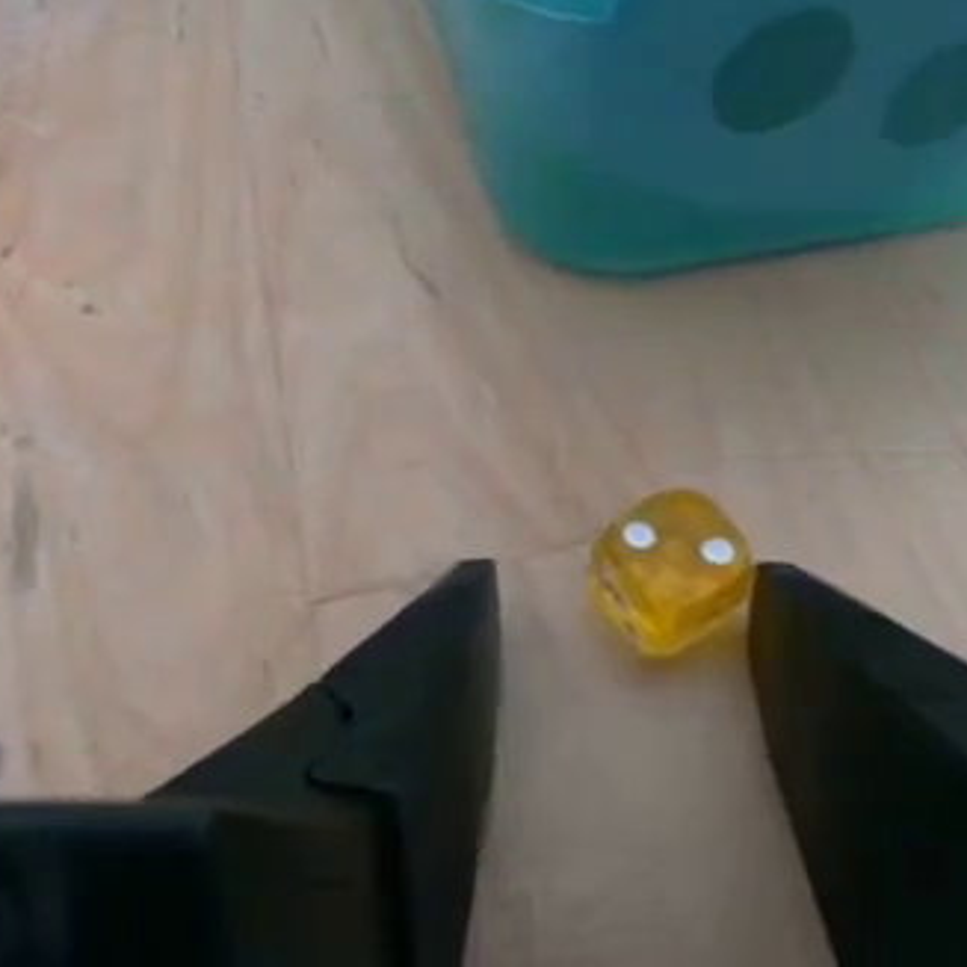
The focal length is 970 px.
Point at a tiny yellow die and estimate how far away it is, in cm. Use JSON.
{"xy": [669, 569], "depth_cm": 11.0}
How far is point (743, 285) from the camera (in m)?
0.149
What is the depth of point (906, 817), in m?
0.070
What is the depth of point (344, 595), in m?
0.118
